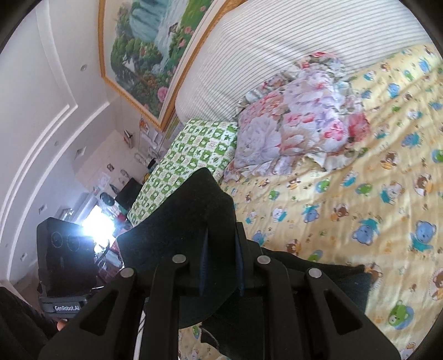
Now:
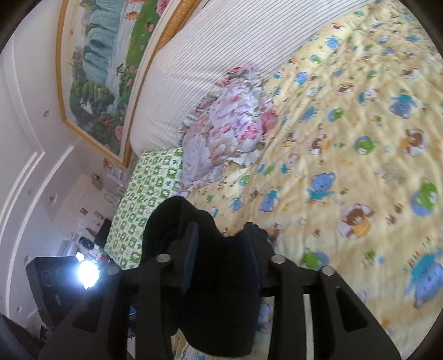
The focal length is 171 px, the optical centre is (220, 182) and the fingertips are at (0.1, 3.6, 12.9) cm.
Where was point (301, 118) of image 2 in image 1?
[404, 142]
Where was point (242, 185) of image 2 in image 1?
[319, 191]
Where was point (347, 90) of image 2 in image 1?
out of view
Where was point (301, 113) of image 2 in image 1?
[402, 135]
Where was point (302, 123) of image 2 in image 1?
[405, 148]
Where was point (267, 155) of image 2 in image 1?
[359, 168]
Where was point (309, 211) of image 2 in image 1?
[410, 260]
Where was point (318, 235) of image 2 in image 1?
[414, 290]
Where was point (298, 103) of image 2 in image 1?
[399, 122]
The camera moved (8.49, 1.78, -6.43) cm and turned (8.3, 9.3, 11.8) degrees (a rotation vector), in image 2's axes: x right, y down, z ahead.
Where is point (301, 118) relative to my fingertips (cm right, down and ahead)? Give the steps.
Match in image 1: (404, 142)
Lens distortion: too large to triangulate
Estimated depth ~ 23.3 cm
Right of the camera ~ 12.9 cm
Down from the camera ~ -10.1 cm
From the fingertips = (right, down, depth) - fingertips = (12.9, -10.1, 23.3) - (0.1, 3.6, 12.9) = (12.8, -13.7, 10.4) cm
Would closing now pinch that exact spot? no
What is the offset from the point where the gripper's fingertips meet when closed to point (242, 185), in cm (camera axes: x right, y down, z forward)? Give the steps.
Match in image 1: (319, 191)
Lens distortion: too large to triangulate
Estimated depth ~ 33.5 cm
Right of the camera ~ 4.5 cm
Down from the camera ~ 0.5 cm
From the fingertips = (right, down, depth) - fingertips = (4.5, 0.5, 33.5) - (0.1, 3.6, 12.9) = (4.4, -3.1, 20.6) cm
Would closing now pinch that exact spot? no
